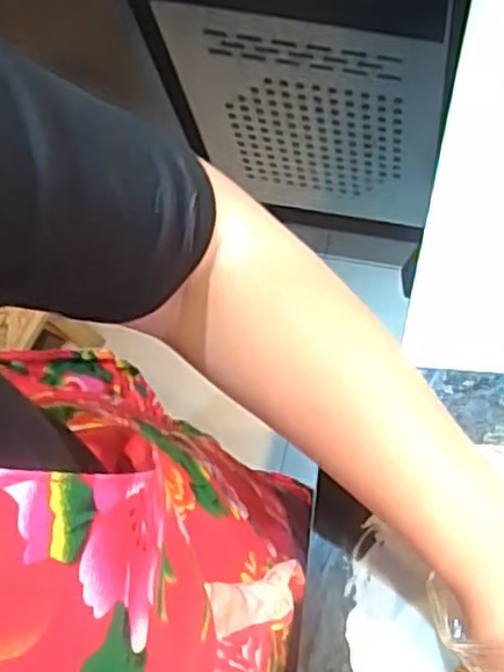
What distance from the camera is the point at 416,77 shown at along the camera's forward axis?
94.8 cm

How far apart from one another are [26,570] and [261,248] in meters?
0.188

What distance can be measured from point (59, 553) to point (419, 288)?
48.0 centimetres

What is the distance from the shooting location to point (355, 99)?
1010 mm

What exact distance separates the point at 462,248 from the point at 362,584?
1.180 feet

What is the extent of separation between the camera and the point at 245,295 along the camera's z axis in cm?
33.4

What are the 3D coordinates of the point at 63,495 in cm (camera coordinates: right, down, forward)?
(-5.0, 4.5, 21.3)

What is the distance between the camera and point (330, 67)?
38.41 inches

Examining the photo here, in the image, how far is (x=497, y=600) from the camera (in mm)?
327

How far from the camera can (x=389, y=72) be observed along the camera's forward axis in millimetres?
953

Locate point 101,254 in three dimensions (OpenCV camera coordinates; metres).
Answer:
(-0.053, -0.026, 0.303)

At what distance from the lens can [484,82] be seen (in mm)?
660

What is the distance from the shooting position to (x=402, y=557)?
459mm

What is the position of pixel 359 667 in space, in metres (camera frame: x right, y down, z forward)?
(0.066, 0.207, 0.441)

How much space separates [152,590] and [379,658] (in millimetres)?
248

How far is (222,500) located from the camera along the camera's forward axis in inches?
18.17
